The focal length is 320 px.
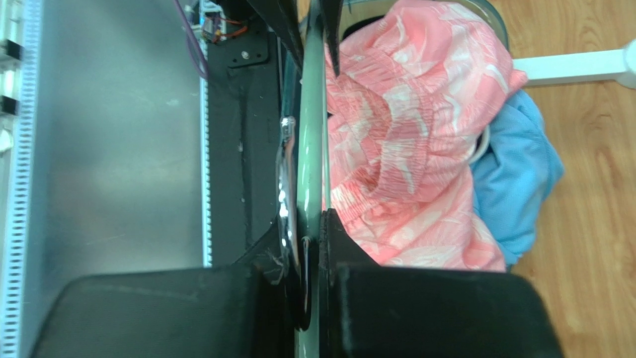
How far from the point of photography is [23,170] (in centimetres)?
56.8

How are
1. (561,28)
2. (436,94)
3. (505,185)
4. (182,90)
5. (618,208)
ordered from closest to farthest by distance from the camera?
1. (436,94)
2. (505,185)
3. (618,208)
4. (561,28)
5. (182,90)

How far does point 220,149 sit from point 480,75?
0.359 meters

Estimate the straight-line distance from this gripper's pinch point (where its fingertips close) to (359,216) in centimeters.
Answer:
20.6

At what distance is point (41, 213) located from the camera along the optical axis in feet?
1.788

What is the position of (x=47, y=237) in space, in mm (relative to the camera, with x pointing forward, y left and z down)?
(534, 448, 101)

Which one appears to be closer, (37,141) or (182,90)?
(182,90)

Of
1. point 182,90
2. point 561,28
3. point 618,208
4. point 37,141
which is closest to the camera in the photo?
point 618,208

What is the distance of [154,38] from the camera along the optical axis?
54.5cm

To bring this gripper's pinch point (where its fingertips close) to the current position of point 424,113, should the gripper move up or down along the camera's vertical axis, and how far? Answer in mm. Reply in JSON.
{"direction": "up", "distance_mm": 70}

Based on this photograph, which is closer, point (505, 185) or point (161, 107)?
point (505, 185)

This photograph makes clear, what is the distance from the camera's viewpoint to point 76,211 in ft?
1.738

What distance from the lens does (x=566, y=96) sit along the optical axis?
1.305 feet

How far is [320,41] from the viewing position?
0.174m

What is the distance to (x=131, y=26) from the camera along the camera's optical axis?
1.835ft

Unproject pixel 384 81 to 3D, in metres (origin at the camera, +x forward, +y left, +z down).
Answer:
(0.268, -0.060, -0.081)

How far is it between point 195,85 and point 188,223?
21.8 cm

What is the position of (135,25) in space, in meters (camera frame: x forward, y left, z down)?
(0.558, 0.313, -0.268)

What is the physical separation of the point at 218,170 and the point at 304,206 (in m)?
0.389

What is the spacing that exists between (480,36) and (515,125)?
0.095 metres

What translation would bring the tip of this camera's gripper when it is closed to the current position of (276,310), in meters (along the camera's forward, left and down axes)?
(-0.100, 0.005, 0.003)

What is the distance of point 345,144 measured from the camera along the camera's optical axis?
0.345 metres

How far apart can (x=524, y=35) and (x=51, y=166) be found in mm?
769

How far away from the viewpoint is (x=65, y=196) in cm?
53.9

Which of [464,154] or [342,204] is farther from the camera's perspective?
[342,204]

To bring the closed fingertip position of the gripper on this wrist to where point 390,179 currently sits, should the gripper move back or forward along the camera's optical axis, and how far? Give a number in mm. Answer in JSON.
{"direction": "forward", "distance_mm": 130}

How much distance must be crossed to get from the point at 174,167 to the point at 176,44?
210 millimetres
